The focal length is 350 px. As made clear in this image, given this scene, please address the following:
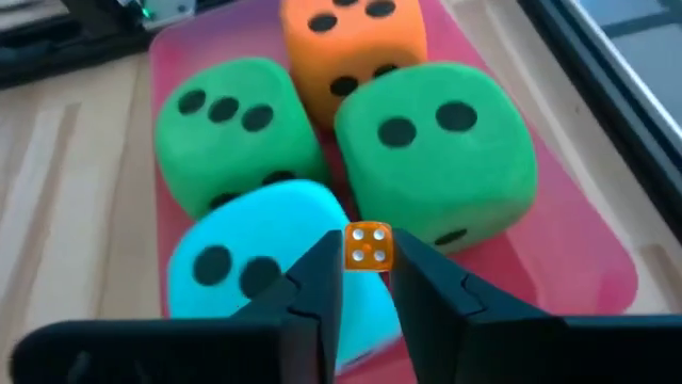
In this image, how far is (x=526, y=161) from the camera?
5.70 inches

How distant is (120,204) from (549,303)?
29.8 cm

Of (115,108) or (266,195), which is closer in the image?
(266,195)

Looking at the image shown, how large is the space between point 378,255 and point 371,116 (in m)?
0.079

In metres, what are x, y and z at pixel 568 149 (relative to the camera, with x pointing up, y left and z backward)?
(0.026, -0.150, -0.225)

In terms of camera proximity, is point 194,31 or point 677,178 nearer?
point 677,178

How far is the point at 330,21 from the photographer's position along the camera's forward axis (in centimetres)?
19.3

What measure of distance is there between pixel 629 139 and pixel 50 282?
397 millimetres

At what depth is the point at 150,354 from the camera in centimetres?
3.6

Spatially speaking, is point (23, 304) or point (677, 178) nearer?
point (677, 178)

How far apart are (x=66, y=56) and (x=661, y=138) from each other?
0.488m

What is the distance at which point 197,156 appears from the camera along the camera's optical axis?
0.556 ft

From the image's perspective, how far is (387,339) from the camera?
0.398 feet

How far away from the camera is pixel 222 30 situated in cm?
25.4

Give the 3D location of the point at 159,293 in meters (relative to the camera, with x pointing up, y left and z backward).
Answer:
(-0.069, 0.118, -0.227)

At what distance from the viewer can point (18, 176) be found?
0.299 m

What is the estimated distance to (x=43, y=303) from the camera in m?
0.239

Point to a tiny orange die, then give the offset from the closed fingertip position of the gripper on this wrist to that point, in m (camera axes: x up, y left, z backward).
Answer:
(369, 246), offset (0.002, 0.002, 0.009)
